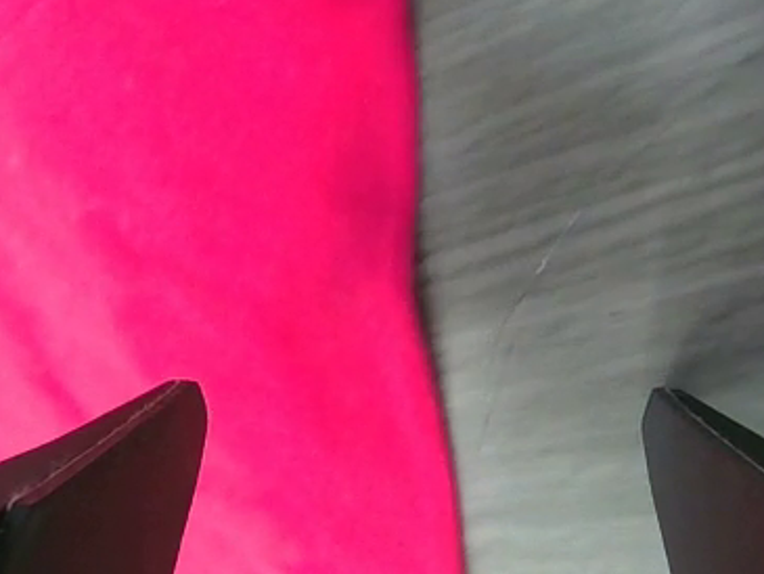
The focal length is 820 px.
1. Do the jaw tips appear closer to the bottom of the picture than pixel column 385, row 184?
Yes
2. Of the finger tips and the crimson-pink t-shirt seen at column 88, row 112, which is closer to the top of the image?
The crimson-pink t-shirt seen at column 88, row 112
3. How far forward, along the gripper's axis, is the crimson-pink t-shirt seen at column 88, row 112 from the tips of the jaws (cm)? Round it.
6 cm
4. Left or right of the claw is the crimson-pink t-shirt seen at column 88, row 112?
Left
